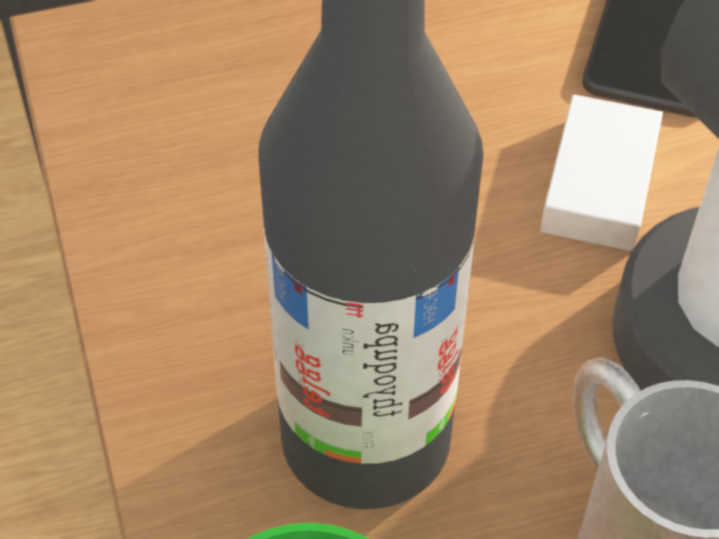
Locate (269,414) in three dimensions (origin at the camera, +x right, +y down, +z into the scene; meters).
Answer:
(-0.041, 0.065, 0.610)

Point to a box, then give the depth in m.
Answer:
(602, 172), 0.672 m

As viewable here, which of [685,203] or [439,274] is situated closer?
[439,274]

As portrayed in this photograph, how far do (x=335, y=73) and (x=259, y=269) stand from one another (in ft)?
0.852

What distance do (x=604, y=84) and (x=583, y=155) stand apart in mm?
67

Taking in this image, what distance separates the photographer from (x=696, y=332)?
1.956 ft

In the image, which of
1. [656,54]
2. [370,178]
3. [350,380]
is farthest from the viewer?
[656,54]

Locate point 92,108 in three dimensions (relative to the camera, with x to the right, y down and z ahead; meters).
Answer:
(-0.143, -0.086, 0.726)

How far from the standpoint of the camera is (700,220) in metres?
0.572

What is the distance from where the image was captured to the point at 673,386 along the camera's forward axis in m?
0.510

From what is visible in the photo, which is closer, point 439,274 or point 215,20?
point 439,274

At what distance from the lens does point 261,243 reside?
670 millimetres

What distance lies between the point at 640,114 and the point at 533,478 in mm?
212

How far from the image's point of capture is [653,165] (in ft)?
2.306

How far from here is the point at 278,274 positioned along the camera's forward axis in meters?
0.479

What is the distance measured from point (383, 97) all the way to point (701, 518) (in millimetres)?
264

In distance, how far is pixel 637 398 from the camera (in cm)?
50.7

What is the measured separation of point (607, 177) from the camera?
26.39 inches
